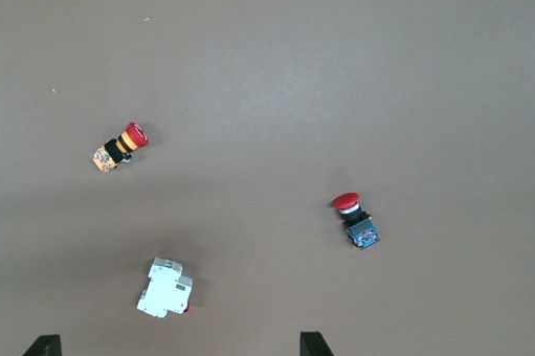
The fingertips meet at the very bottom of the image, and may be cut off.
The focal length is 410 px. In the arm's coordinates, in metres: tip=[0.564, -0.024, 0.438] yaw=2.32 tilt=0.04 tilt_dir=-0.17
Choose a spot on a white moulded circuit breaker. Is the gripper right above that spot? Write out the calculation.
White moulded circuit breaker: pixel (166, 293)
Spot straight below the gripper: (206, 192)
Offset right in the picture ≈ -0.059 m
Offset up in the picture ≈ -0.142 m
Picture right, in the arm's axes = (cos(yaw), sin(yaw)) = (cos(2.32), sin(2.32)) = (-0.681, 0.732)
Picture up, in the arm's axes = (-sin(yaw), cos(yaw)) = (-0.732, -0.681)
Move = offset right × picture right + offset up × picture up = -0.059 × (-0.681, 0.732) + (-0.142) × (-0.732, -0.681) = (0.144, 0.054) m
Target = tip + move = (0.564, -0.024) + (0.144, 0.054) = (0.708, 0.030) m
Distance to move = √(0.144² + 0.054²) = 0.154 m
Lined up (within 0.02 m)? 0.154 ≥ 0.02, so no
